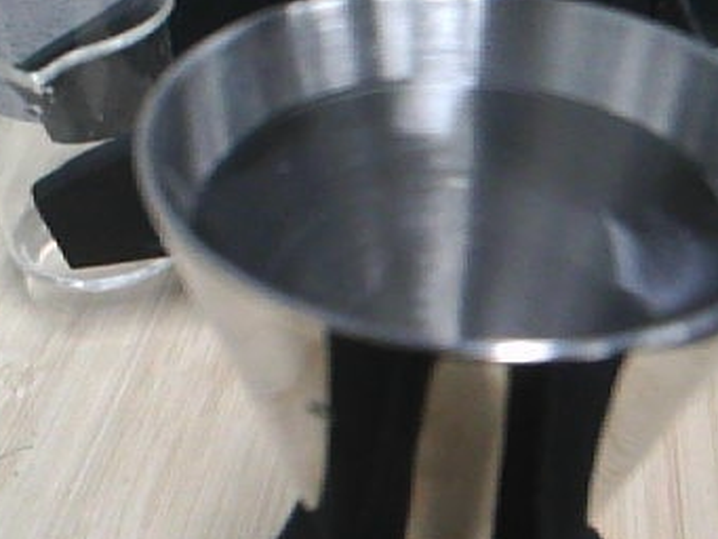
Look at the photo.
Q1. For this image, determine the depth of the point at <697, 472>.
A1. 21.5cm

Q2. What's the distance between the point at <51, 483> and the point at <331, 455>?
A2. 16.1cm

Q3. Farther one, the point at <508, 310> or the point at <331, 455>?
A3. The point at <508, 310>

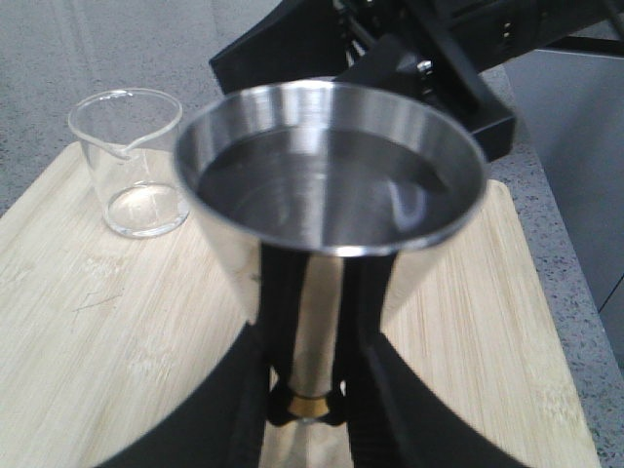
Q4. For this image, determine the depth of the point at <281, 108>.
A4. 8.8cm

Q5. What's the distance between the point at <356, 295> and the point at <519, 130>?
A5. 36.6cm

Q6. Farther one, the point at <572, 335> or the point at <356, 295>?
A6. The point at <572, 335>

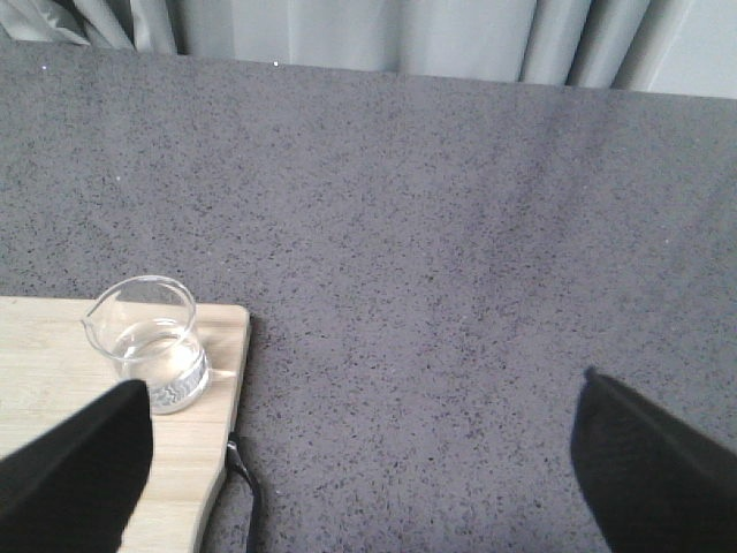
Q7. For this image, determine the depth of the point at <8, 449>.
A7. 28.1cm

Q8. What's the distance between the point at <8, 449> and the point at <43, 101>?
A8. 33.8cm

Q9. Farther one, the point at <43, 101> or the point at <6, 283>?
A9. The point at <43, 101>

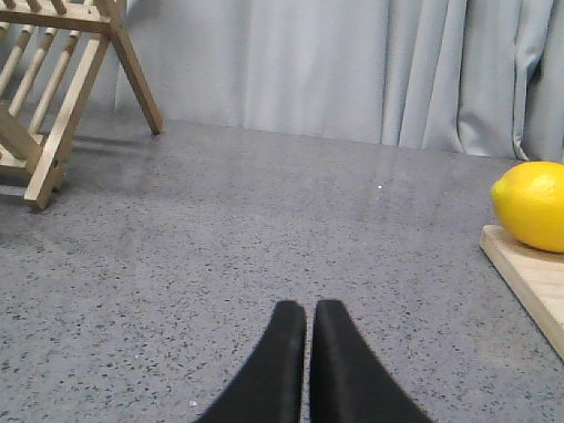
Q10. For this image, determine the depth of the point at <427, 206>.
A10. 53.2cm

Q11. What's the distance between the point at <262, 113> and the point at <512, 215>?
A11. 45.9cm

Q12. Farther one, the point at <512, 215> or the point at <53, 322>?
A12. The point at <512, 215>

